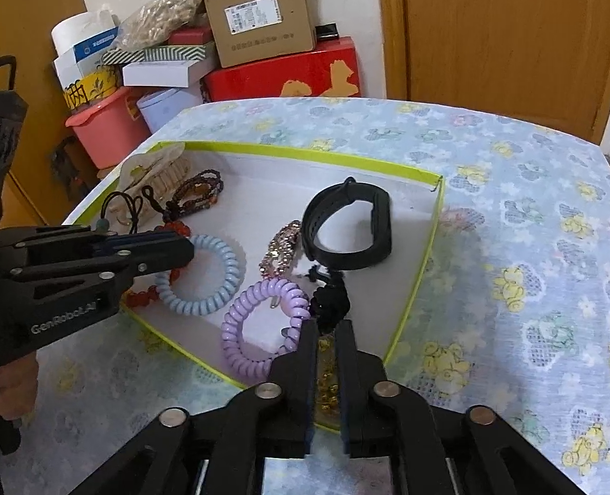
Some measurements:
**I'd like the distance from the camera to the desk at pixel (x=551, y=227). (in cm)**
I'd say 16.4 cm.

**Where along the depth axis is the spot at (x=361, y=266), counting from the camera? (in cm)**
About 16.8 cm.

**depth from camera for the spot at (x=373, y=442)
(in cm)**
It's about 6.3 cm away.

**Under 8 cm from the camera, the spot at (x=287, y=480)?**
no

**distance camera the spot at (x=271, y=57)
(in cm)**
Around 66.6 cm.

